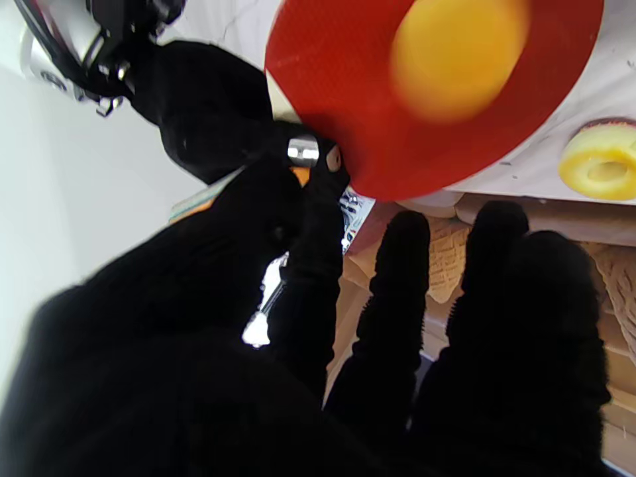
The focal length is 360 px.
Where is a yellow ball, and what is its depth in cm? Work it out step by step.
Pixel: (461, 37)
Endpoints: (391, 61), (517, 61)
Apparent span = 517 - 391 = 126 px
Actual span ≈ 6.0 cm
Distance from the camera = focal length * actual span / apparent span = 360 * 6.0 / 126 = 17.1 cm
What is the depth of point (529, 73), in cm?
17.5
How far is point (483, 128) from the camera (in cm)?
19.3
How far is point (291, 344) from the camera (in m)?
0.13
